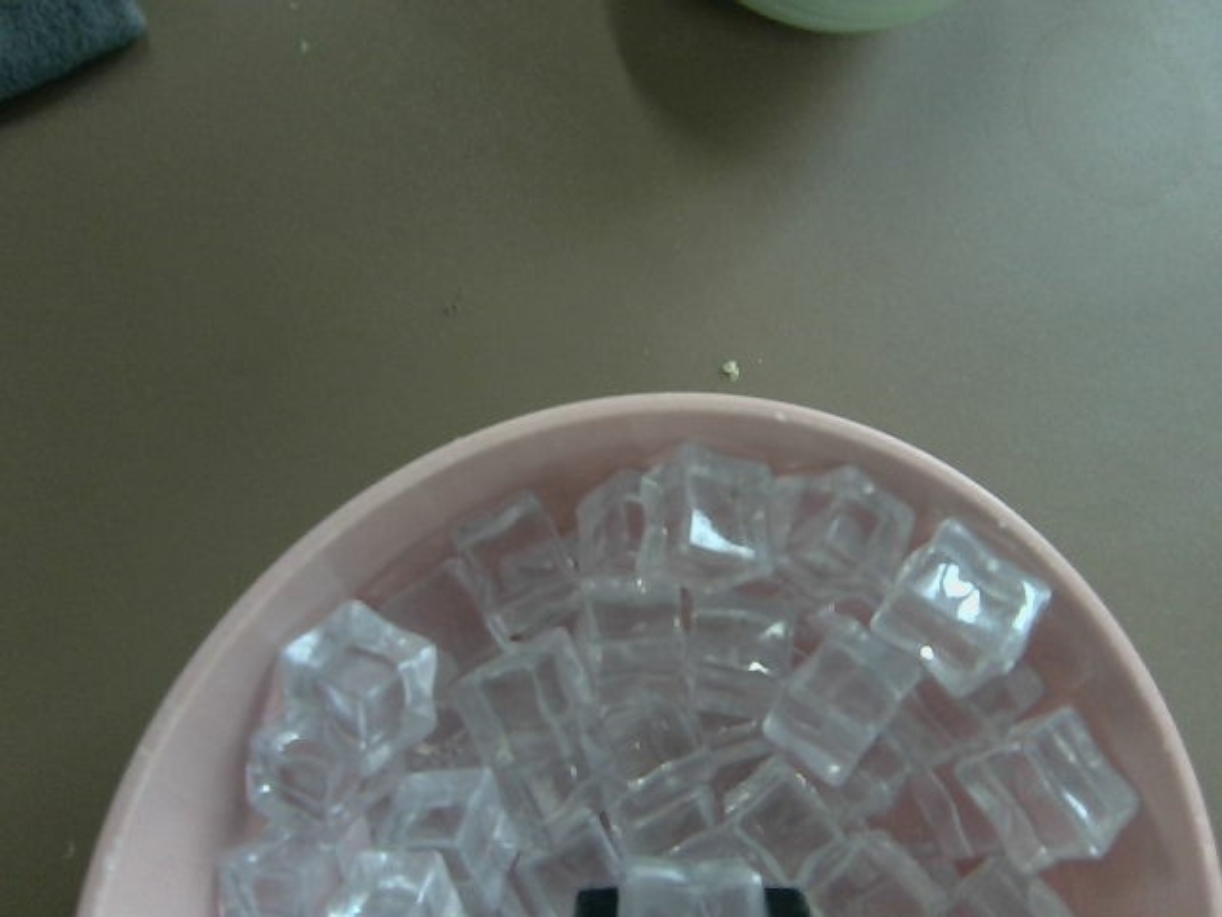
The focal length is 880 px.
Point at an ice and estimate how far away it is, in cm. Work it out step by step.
Position in the image: (961, 606)
Edge pixels: (922, 663), (999, 558)
Size in pixels = √((999 − 922)² + (663 − 558)²) = 130 px
Real size ≈ 2.6 cm
Depth = focal length × real size ÷ size in pixels = 880 × 2.6 ÷ 130 = 17.6 cm
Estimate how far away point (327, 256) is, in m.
0.254
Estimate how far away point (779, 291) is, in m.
0.274
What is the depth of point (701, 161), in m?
0.277
